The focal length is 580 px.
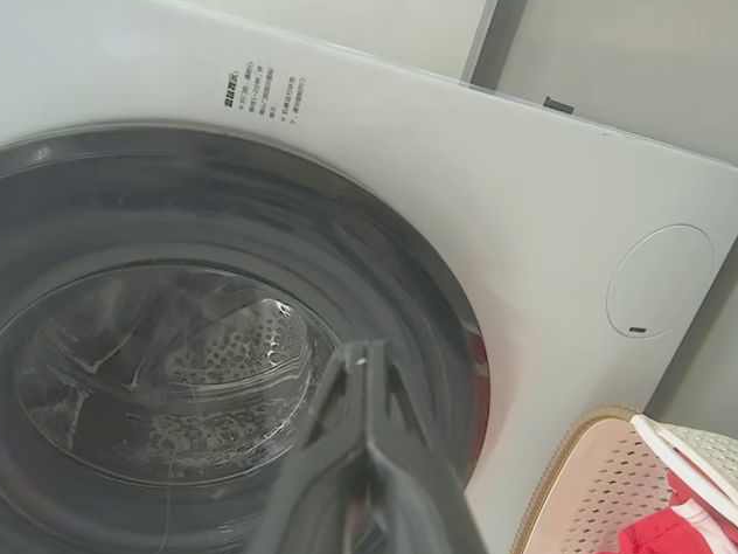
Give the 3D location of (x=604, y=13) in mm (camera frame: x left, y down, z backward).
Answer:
(-317, -353, -808)

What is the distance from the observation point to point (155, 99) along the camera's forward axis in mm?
370

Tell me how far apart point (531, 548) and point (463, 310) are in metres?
0.261

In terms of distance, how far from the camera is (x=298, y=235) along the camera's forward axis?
1.306 feet

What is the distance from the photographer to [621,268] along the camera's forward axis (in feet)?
1.585

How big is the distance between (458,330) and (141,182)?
0.793 feet

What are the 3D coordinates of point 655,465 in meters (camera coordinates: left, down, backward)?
(-0.262, 0.172, -0.501)

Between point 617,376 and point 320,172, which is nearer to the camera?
point 320,172

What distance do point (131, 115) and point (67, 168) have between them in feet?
0.169

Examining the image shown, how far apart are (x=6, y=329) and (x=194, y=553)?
270 mm

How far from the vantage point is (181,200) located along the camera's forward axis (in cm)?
36.9

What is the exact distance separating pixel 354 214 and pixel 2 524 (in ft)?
1.229

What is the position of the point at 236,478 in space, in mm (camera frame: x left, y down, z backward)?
(129, 195, -545)

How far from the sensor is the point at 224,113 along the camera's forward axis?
14.96 inches

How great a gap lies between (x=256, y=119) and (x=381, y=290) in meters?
0.141

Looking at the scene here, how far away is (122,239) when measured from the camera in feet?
1.244

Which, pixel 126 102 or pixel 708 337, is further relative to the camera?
pixel 708 337

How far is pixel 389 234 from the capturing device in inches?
16.02

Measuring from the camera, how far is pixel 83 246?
37.7 cm

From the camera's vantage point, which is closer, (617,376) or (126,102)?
(126,102)

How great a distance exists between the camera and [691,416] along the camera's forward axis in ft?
1.771
